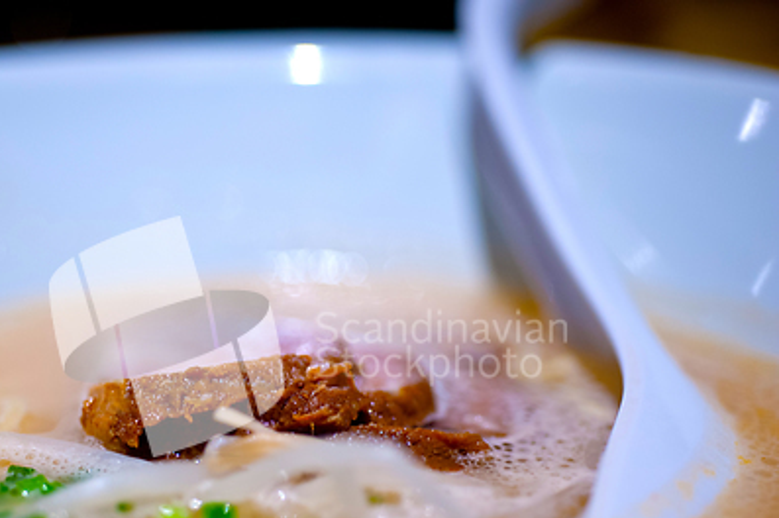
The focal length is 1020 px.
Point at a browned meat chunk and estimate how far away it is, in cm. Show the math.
Pixel: (289, 414)
Edges: (89, 399), (485, 446)
Size in pixels = sqrt((485 - 89)^2 + (446 - 399)^2) = 399 px
Physical size: about 5.6 cm
Depth = focal length * physical size / size in pixels = 1020 * 5.6 / 399 = 14.3 cm
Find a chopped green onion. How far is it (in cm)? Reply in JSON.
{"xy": [18, 487], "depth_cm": 12.2}
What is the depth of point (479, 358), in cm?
17.5
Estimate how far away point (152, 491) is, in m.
0.123
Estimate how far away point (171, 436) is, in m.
0.140
